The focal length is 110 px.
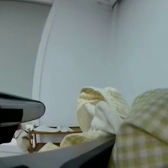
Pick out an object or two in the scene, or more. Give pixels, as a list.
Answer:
- checked fabric [157,141]

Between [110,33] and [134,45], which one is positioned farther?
[110,33]

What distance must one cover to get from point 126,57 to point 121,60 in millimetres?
127

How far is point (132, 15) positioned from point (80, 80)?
1.112m

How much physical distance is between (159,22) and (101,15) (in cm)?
127.1

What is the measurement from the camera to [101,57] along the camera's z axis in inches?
68.19

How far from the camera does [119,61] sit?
1.358m

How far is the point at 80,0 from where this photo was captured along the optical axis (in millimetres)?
1746

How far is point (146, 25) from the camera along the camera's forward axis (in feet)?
2.894

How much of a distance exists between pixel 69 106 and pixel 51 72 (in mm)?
497

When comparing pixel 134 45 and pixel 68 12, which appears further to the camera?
pixel 68 12

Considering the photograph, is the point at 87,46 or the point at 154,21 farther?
the point at 87,46

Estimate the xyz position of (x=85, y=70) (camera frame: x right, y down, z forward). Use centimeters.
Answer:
(1.7, -18.9, 169.9)

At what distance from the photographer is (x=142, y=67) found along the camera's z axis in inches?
35.42

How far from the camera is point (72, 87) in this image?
1.667 metres

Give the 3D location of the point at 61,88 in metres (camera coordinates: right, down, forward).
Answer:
(-0.297, 0.059, 1.652)

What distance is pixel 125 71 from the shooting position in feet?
3.920

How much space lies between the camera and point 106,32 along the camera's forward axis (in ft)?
5.787
